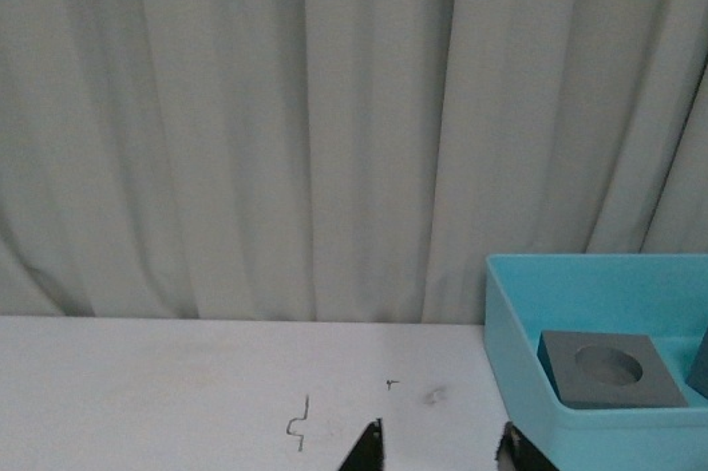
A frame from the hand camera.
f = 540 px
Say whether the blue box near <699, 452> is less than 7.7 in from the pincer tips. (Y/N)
N
